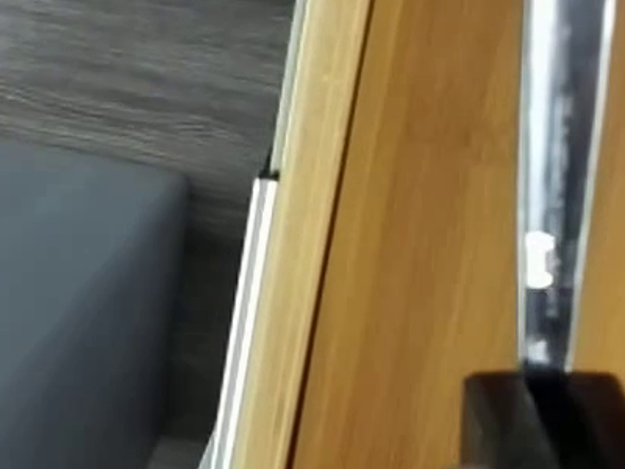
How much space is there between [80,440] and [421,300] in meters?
0.48

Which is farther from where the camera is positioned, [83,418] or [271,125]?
[271,125]

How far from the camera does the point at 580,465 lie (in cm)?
14.6

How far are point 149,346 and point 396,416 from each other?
0.68m

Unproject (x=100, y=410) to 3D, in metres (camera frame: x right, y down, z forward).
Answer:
(-0.153, 0.127, 0.824)

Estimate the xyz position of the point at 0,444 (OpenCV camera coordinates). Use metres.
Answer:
(-0.157, 0.106, 0.575)

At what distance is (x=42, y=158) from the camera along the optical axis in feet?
3.50

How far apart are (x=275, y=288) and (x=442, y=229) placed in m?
0.08

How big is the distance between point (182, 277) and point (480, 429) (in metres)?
1.00

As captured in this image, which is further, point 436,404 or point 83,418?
point 83,418

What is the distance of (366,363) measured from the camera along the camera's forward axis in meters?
0.34

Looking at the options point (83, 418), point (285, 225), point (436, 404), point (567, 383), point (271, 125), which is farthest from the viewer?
point (271, 125)

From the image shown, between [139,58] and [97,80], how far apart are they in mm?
46

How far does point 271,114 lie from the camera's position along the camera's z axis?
3.564 ft

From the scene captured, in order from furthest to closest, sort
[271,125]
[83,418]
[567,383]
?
1. [271,125]
2. [83,418]
3. [567,383]

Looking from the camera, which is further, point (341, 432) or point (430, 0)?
point (341, 432)

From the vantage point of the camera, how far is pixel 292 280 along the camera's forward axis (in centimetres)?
26.3

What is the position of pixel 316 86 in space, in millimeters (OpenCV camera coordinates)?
(1, -31, 248)

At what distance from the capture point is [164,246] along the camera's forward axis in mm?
1023

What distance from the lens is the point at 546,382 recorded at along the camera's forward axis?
163 millimetres

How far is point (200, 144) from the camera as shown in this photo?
110.1cm

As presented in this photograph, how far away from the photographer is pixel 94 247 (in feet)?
2.81

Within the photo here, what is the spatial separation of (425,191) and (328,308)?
0.204 ft
